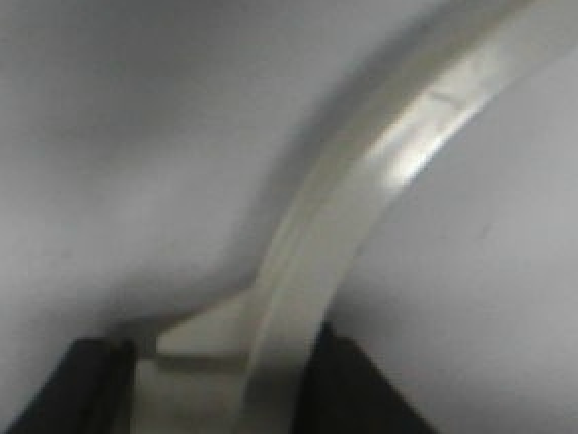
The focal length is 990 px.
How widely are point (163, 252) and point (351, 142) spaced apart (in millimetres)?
30

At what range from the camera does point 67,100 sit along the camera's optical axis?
0.409ft

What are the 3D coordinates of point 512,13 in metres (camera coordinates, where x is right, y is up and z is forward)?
(0.025, 0.023, 0.114)

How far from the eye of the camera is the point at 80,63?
124mm

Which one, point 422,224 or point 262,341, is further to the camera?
point 422,224

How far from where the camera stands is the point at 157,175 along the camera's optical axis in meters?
0.13

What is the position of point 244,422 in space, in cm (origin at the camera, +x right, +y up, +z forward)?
(-0.5, -2.3, 11.5)

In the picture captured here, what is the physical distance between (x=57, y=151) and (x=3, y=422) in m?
0.04

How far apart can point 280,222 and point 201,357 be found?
0.02 meters

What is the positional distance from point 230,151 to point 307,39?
1.8cm

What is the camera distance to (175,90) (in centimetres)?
12.7

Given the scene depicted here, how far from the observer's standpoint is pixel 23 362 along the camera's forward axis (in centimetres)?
12.9

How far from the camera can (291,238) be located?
0.12m

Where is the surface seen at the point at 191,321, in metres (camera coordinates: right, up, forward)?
(-0.012, -0.013, 0.121)

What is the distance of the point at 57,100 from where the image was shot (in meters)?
0.12

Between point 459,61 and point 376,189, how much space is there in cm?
1.7

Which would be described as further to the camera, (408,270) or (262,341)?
(408,270)

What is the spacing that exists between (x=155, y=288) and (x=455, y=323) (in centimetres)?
4.2

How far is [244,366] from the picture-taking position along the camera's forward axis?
120 millimetres

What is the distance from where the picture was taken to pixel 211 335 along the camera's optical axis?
0.12 meters
